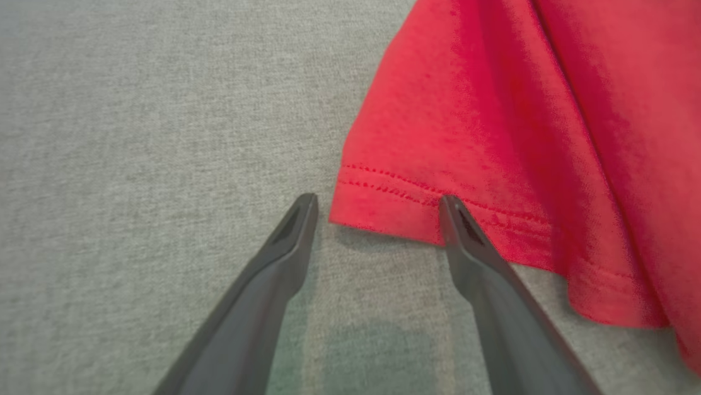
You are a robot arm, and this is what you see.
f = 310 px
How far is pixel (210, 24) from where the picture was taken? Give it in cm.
Somewhere near 16.3 cm.
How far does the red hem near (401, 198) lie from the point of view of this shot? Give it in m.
Roughly 0.108 m.
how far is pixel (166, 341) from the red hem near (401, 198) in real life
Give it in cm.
About 8.6 cm apart.
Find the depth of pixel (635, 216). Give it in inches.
3.4 in or so.
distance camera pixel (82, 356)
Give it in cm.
Roughly 9.3 cm.
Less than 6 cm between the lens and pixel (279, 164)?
No
